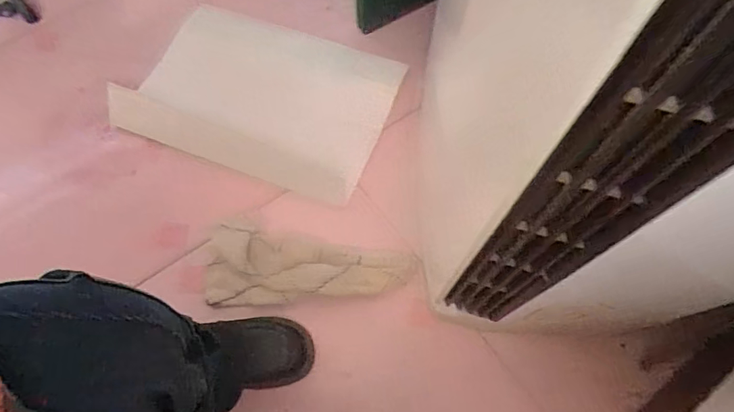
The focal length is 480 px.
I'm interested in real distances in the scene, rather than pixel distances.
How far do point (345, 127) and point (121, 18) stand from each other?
1.861ft

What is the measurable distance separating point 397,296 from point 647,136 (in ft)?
1.725

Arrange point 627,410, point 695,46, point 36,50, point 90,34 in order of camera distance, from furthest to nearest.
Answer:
point 90,34
point 36,50
point 627,410
point 695,46

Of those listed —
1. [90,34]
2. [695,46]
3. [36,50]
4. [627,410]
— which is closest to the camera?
[695,46]

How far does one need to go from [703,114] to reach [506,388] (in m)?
0.566

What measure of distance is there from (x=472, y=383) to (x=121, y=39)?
99.0 cm

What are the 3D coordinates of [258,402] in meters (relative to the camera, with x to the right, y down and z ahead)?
(-0.154, 0.278, 0.680)

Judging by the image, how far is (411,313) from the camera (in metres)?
0.735

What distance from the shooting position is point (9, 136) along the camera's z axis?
2.935 ft

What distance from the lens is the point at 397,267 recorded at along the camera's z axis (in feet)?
2.446

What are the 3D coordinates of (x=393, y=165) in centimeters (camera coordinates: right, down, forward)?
(5.4, -8.1, 96.2)

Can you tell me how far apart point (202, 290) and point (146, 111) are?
0.308 meters

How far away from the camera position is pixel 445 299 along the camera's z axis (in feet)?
2.185

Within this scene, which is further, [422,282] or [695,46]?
[422,282]

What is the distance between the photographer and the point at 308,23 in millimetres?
1318

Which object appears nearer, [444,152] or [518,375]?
[518,375]

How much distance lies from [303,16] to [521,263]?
1.080m

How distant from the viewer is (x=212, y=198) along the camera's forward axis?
876 mm

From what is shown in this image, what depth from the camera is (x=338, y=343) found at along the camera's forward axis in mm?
720

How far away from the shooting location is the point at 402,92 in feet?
2.952

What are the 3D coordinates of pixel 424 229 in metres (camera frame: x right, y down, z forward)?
(0.120, 0.048, 0.993)

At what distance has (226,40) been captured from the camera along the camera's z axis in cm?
94.8

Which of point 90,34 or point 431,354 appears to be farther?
point 90,34
